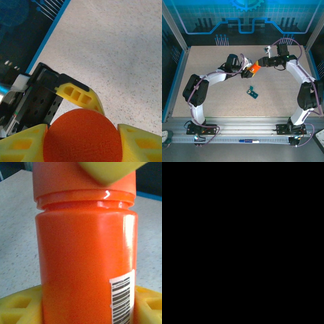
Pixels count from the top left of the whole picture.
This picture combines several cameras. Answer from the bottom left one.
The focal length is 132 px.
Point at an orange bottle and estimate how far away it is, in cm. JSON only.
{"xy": [84, 256], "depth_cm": 5.0}
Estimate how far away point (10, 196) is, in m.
0.431
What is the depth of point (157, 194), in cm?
56.5
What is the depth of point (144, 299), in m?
0.064
